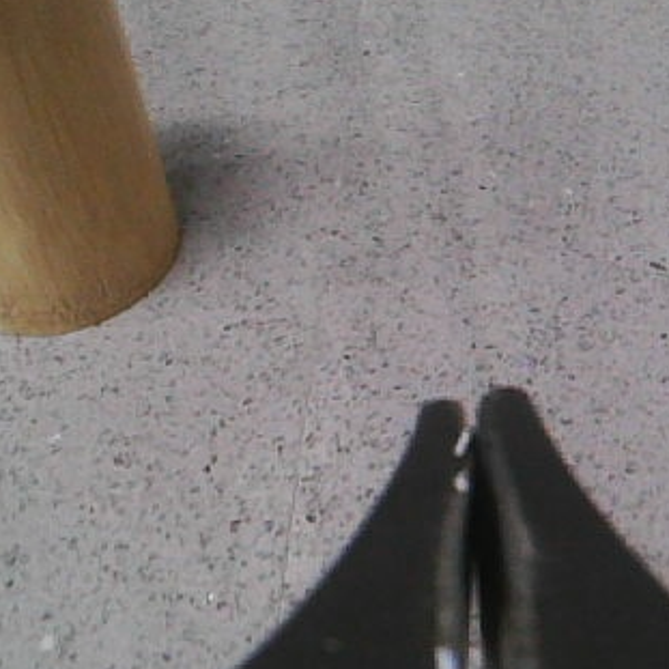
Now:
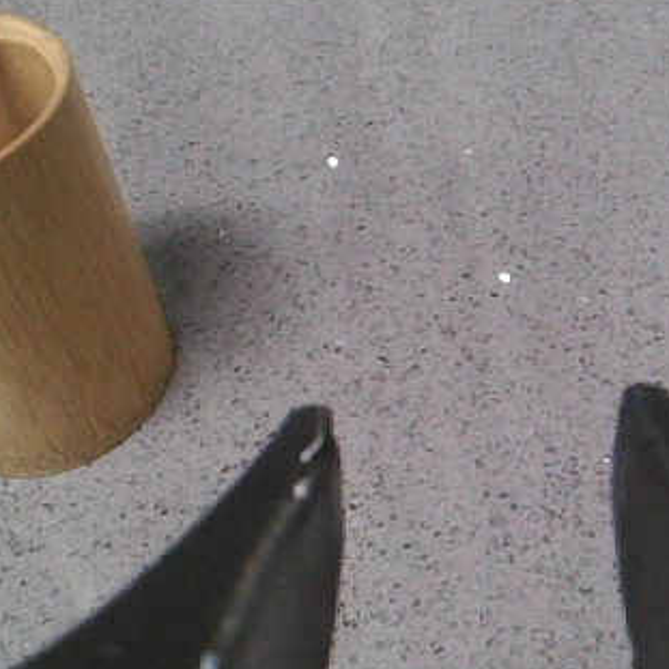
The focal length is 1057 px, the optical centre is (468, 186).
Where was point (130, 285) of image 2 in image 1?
[140, 143]
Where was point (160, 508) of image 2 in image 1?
[165, 359]
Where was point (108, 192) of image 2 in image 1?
[122, 47]
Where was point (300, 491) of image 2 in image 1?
on the gripper
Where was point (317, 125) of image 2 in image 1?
[317, 54]
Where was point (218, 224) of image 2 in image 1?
[222, 133]
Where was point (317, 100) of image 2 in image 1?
[317, 34]
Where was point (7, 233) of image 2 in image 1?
[31, 58]
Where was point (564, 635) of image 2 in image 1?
hidden
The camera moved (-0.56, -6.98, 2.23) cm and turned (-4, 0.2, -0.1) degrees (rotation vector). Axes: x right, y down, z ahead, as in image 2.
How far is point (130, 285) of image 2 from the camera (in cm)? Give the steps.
Same point in image 1: (140, 143)
Lens distortion: small
Without the rotation = (140, 143) rotated by (4, -0.2, 0.1) degrees = (134, 68)
Disparity in y = 68 - 285 = -217 px
Pixels from centre = 68 - 186 = -118 px
Depth = (focal length * move down - pixels from centre * move ahead) / disparity = (1057 * (-6.98) - (-118) * 2.23) / (-217) = (-7377.86 - (-263.14)) / (-217) = -7114.72 / (-217) = 32.8 cm
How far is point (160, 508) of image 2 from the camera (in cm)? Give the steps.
Same point in image 1: (165, 359)
Lens distortion: small
Without the rotation = (165, 359) rotated by (4, -0.2, 0.1) degrees = (163, 284)
Disparity in y = 284 - 508 = -224 px
Pixels from centre = 284 - 186 = 98 px
Depth = (focal length * move down - pixels from centre * move ahead) / disparity = (1057 * (-6.98) - 98 * 2.23) / (-224) = (-7377.86 - 218.54) / (-224) = -7596.4 / (-224) = 33.9 cm
